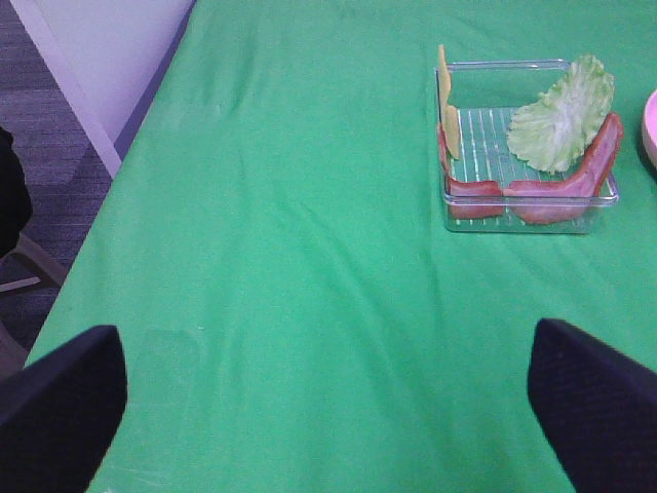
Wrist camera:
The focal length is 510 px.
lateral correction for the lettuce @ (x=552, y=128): right
